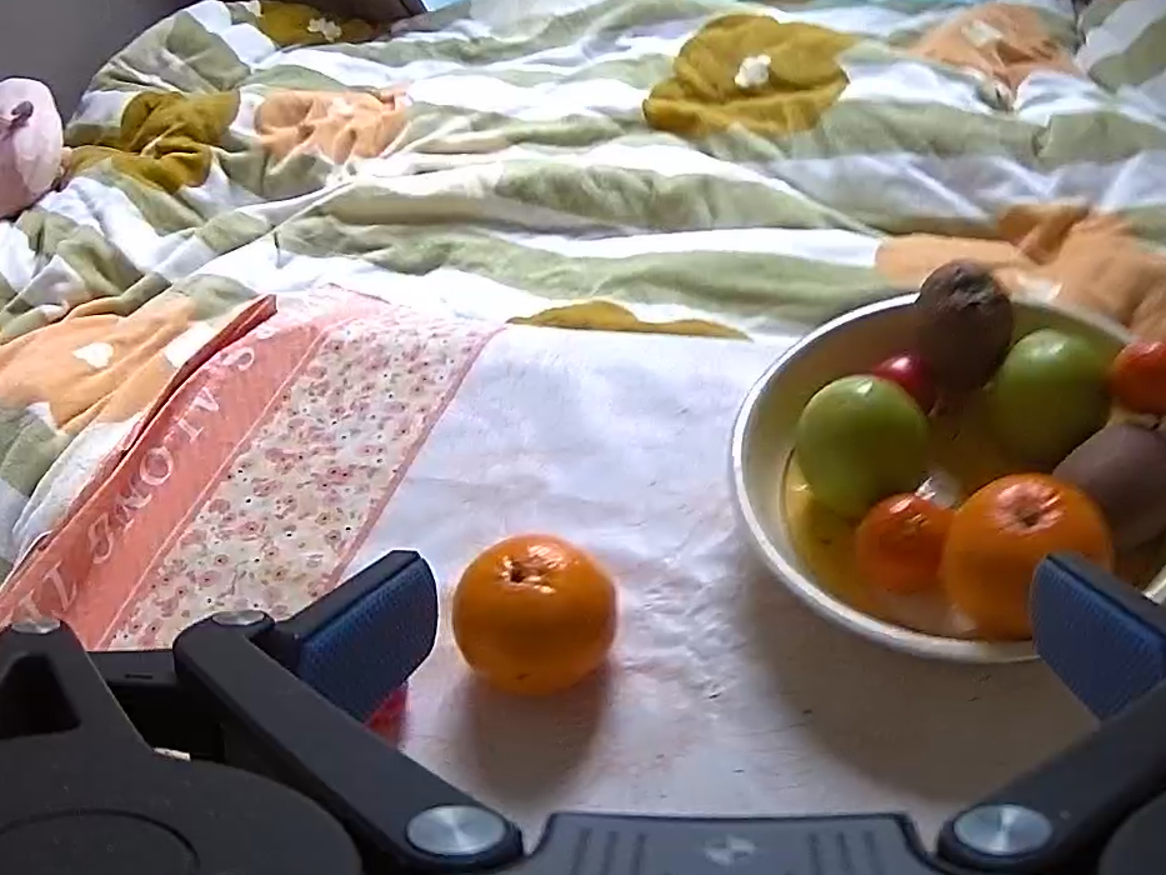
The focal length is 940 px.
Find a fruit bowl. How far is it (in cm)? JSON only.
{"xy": [869, 335], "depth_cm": 42.7}
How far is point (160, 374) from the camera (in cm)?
82.9
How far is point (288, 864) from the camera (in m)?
0.049
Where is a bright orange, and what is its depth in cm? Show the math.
Position in the image: (896, 544)
Edge pixels: (887, 591), (911, 494)
Size in the image = √((911 - 887)² + (591 - 494)²) = 100 px
True size ≈ 3.6 cm
Depth = focal length × true size / size in the image = 940 × 3.6 / 100 = 33.8 cm
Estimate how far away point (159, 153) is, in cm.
108.6
